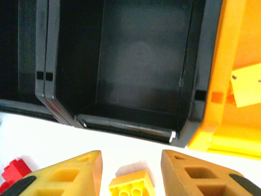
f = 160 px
Input: Is the yellow lego at (130, 185) on the gripper's line, within 40 mm?
Output: no
Input: In order to align with the yellow-orange bin at (216, 61), should the arm translate left or right?
Output: right
Input: Is the gripper going to be short of the yellow lego at (130, 185) even after moving 25 mm in the direction it points?
Output: yes
Input: After a 18 mm push forward along its pointing axis, is the end effector still shy of the yellow-orange bin at (216, 61)?
Output: yes
